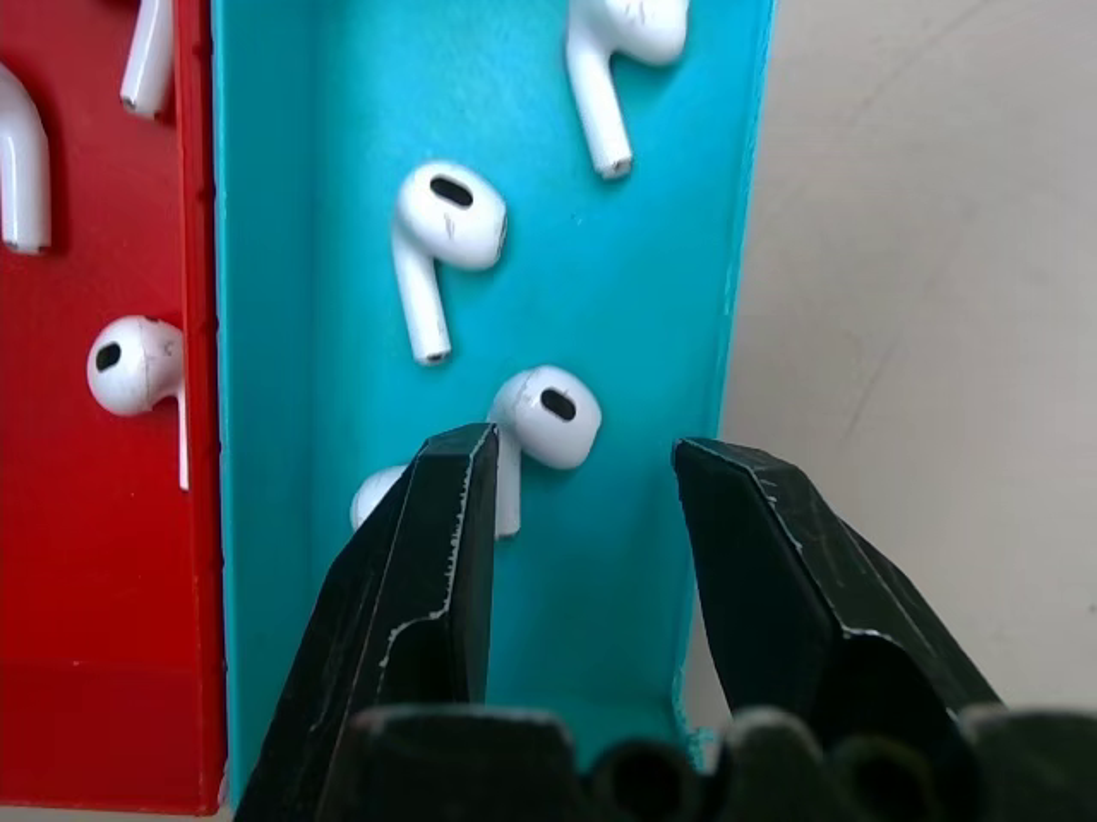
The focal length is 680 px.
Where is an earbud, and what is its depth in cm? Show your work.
Position in the image: (451, 214)
Edges: (426, 364), (459, 166)
Apparent size = √((459 − 426)² + (364 − 166)²) = 201 px
Physical size ≈ 3.1 cm
Distance from the camera = focal length × physical size ÷ apparent size = 680 × 3.1 ÷ 201 = 10.5 cm
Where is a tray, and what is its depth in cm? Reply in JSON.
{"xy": [611, 290], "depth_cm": 11.1}
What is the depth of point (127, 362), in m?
0.104
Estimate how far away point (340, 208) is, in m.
0.111
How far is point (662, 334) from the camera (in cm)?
11.2
